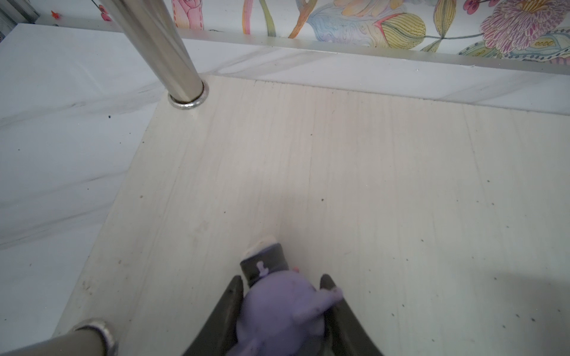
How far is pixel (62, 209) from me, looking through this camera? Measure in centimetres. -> 19.1 cm
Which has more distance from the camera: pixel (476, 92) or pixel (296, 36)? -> pixel (296, 36)
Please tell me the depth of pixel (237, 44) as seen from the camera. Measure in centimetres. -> 27.8 cm
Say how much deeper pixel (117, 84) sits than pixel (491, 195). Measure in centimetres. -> 12.2 cm
